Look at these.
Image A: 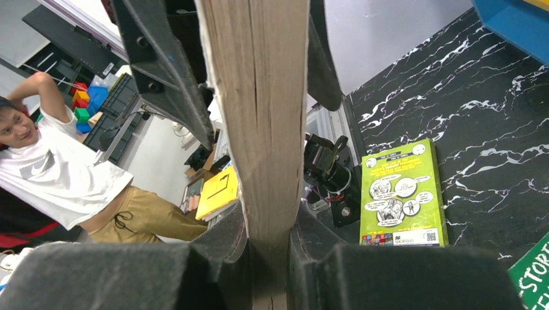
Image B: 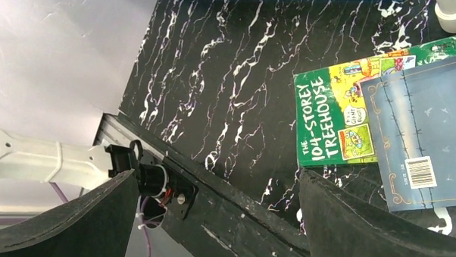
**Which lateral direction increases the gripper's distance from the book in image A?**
left

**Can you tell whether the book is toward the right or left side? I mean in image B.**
right

